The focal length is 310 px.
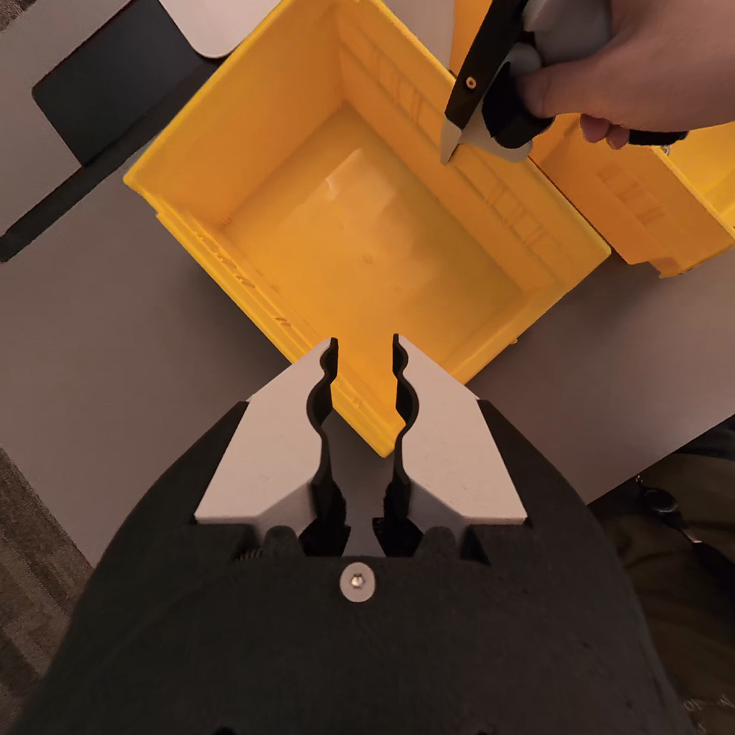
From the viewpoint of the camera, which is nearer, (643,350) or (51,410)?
(643,350)

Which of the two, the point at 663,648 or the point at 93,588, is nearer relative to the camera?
the point at 93,588

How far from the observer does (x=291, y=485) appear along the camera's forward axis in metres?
0.07

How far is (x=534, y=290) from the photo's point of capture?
284 millimetres

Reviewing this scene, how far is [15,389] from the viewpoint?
1.137ft

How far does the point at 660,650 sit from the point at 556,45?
1.477ft

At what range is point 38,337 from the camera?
342mm

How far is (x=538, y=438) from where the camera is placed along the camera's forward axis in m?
0.32

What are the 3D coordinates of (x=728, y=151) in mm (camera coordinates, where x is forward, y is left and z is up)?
(296, -346, 208)

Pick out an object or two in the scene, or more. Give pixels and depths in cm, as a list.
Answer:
- black mat (111, 91): 32.1 cm
- grey table (99, 338): 33.8 cm
- empty yellow bin (278, 111): 26.7 cm

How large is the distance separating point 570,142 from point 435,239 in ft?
0.42

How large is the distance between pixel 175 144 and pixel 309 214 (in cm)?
12.2

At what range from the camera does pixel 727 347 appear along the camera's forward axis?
12.08 inches

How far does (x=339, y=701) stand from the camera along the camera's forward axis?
3.9 cm

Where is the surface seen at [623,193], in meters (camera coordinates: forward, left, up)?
(0.250, -0.207, 0.141)

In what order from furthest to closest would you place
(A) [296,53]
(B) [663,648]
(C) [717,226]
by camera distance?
(B) [663,648] → (A) [296,53] → (C) [717,226]

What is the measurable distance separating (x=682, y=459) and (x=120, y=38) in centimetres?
78.5

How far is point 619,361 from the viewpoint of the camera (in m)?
0.31
